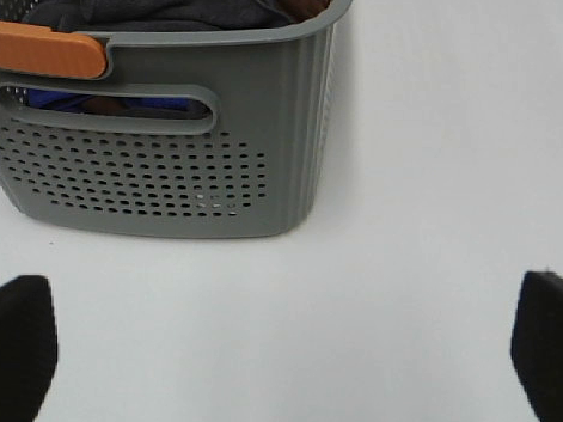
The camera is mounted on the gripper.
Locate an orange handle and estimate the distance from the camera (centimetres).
[2, 42], 28.0 centimetres
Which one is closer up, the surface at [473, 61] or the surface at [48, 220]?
surface at [48, 220]
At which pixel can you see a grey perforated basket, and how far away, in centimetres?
[163, 169], 36.6 centimetres
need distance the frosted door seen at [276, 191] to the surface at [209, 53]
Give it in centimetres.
Frosted door not visible.
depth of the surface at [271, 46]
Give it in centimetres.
28.4
